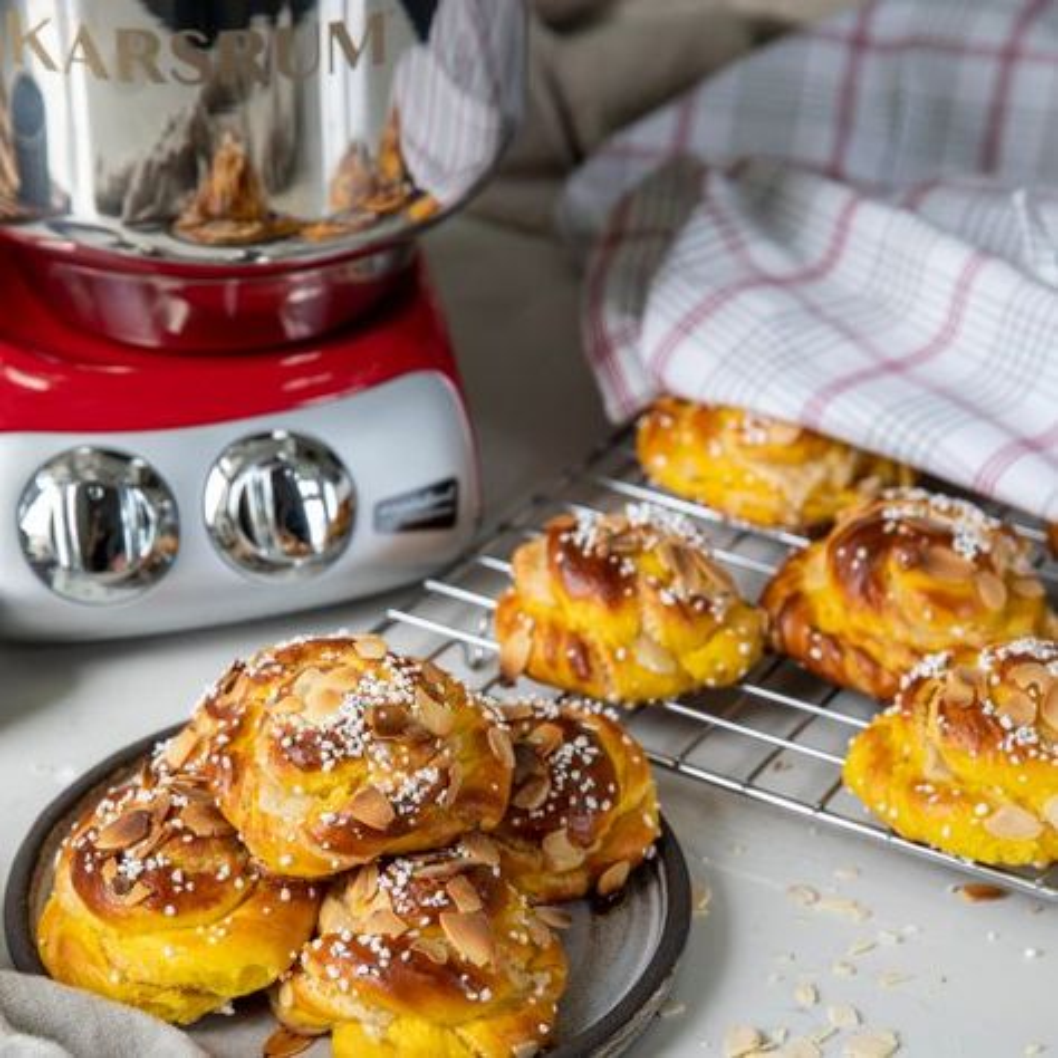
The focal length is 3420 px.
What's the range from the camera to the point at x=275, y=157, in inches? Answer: about 43.6in
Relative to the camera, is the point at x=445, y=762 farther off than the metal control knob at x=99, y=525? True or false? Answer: false
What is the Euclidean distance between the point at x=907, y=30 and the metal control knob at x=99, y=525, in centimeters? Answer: about 48.4cm
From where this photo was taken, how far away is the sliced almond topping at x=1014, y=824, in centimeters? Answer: about 105.1cm
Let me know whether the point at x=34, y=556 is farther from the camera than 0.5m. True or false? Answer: true
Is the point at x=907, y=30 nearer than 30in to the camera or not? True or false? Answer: false
